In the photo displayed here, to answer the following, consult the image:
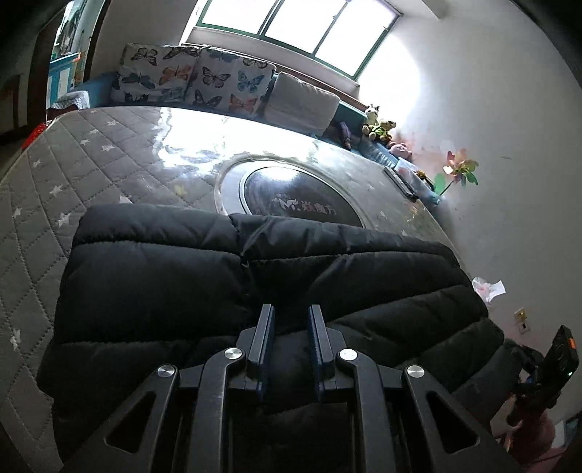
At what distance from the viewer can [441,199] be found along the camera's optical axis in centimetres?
147.9

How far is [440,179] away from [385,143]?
73.0 centimetres

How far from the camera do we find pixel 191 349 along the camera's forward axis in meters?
0.108

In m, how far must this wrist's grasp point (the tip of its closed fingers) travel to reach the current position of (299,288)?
0.023

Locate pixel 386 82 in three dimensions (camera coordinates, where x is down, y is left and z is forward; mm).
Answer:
(-1978, -1101, 1841)

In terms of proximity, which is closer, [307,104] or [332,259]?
[332,259]

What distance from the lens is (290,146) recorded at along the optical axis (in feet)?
1.820

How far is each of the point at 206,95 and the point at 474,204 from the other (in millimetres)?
2143

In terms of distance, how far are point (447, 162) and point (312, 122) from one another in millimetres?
1121

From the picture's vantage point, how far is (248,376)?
6.9 cm

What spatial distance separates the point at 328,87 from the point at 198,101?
1364 millimetres

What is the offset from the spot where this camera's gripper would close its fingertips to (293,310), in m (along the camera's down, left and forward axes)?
(0.002, -0.002, 0.013)

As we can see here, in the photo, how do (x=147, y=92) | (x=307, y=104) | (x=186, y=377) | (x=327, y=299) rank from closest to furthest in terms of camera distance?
(x=186, y=377), (x=327, y=299), (x=147, y=92), (x=307, y=104)

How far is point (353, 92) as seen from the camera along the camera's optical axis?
226.4 cm

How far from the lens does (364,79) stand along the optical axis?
212.6 centimetres

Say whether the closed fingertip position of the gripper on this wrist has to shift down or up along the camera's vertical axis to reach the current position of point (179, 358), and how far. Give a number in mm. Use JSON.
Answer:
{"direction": "down", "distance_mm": 21}

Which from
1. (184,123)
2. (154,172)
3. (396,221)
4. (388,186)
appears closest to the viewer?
(154,172)

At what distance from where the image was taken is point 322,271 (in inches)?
6.19

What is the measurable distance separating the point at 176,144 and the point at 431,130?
2.066 metres

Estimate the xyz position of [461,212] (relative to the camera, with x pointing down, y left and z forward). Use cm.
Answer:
(-33.2, -135.8, 138.0)

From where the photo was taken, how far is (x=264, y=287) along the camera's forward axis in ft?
0.473

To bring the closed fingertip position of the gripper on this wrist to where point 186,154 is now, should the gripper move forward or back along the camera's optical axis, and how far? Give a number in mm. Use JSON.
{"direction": "forward", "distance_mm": 217}

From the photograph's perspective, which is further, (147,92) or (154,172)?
(147,92)

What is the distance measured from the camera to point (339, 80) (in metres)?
2.087

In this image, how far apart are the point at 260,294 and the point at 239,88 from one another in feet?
5.528

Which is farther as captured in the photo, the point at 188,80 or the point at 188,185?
the point at 188,80

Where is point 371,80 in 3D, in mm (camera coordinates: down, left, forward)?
(-2153, -1003, 2035)
